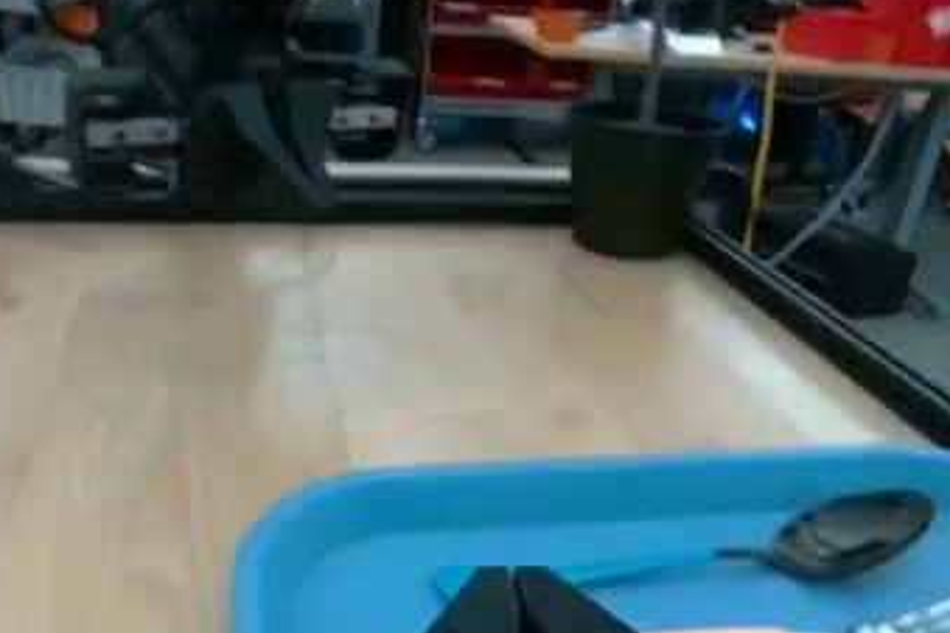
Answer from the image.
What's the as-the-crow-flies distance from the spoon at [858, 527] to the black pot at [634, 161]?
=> 352 millimetres.
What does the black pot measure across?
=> 85 millimetres.
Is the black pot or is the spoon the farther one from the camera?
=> The black pot.
